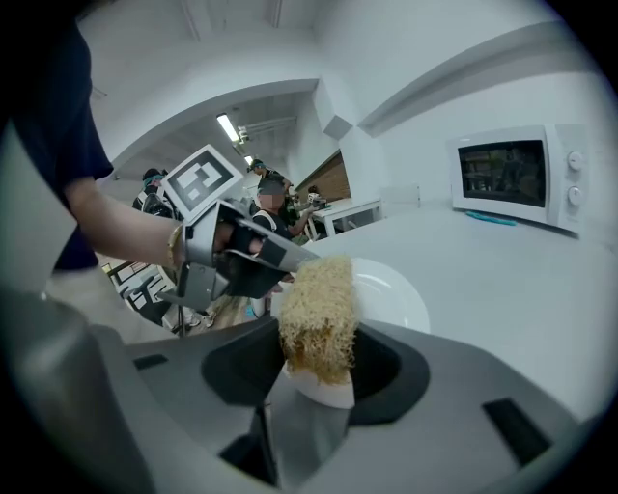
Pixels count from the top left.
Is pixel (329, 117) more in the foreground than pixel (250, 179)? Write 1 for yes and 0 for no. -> 1
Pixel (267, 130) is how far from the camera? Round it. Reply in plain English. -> Pixel (267, 130) sits 290cm from the camera.
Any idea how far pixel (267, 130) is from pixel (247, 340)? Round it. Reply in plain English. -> The distance of pixel (267, 130) from pixel (247, 340) is about 414cm.
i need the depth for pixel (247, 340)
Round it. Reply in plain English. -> The distance from the camera to pixel (247, 340) is 6cm.
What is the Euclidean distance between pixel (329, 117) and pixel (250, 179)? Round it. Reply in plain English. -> The distance of pixel (329, 117) from pixel (250, 179) is about 422cm.
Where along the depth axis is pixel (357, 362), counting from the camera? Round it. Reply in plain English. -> Pixel (357, 362) lies at roughly 7cm from the camera.
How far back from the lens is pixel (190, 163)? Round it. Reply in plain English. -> Pixel (190, 163) sits 10cm from the camera.
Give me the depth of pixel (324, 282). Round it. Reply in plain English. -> The depth of pixel (324, 282) is 10cm.
